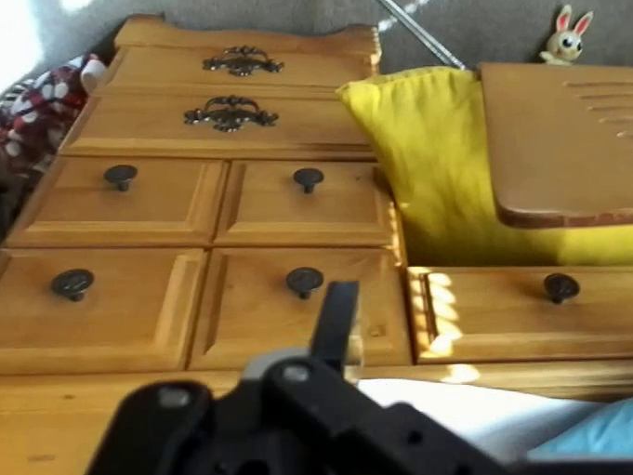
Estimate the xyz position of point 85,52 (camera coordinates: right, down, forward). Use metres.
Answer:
(-0.361, -0.295, 1.142)

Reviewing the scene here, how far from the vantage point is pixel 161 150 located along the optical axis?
0.787 metres

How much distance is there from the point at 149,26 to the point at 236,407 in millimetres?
1033

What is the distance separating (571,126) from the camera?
0.490 m

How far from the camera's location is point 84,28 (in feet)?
3.662

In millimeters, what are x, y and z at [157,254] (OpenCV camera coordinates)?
(-140, 15, 645)

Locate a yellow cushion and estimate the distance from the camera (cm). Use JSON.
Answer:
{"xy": [439, 158], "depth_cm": 67.1}

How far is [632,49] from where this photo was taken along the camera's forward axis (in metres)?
1.067

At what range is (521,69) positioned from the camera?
0.657m

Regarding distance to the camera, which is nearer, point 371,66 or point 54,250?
point 54,250

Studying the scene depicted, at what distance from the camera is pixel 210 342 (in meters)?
0.553

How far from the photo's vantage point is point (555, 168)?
423 mm

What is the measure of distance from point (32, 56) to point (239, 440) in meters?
1.164

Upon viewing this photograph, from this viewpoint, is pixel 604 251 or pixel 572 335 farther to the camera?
pixel 604 251

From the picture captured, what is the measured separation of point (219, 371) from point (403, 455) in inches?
17.81

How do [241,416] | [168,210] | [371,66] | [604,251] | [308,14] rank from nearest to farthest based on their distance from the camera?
[241,416] → [604,251] → [168,210] → [371,66] → [308,14]

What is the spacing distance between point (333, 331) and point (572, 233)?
57.1 cm

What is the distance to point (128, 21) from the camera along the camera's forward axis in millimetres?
1092
